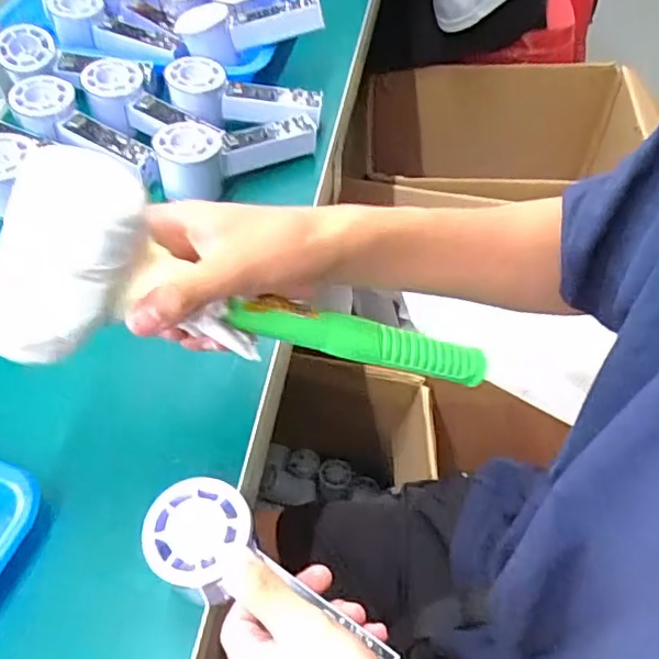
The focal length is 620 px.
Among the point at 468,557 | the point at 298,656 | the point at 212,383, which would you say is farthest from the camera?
the point at 468,557

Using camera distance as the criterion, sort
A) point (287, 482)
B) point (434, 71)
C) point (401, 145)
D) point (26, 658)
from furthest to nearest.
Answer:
point (401, 145)
point (434, 71)
point (287, 482)
point (26, 658)

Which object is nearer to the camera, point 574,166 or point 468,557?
point 468,557

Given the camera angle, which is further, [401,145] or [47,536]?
[401,145]

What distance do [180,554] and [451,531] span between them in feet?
0.986

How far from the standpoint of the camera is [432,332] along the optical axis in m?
0.724

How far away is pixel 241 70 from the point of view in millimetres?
658

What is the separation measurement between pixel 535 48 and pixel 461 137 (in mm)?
242

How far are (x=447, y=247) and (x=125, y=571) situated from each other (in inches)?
11.11

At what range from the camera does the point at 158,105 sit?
0.585m

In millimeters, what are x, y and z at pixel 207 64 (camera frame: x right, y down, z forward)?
(-117, -253, 592)

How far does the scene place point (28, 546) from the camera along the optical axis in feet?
1.245

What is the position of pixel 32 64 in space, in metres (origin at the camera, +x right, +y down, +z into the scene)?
(-0.296, -0.264, 0.617)

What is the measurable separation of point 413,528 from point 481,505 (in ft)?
0.216

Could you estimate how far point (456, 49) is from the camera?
1.293 m

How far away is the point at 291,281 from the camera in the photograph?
1.150 ft

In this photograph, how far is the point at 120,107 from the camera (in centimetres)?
59.2

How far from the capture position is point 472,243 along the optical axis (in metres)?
0.385

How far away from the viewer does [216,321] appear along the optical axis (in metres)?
0.351

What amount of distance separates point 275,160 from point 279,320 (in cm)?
25.7

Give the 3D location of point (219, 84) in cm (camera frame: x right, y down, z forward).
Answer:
(-10.4, -23.2, 58.6)

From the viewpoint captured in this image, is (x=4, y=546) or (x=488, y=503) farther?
(x=488, y=503)

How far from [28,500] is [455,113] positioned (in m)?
1.272
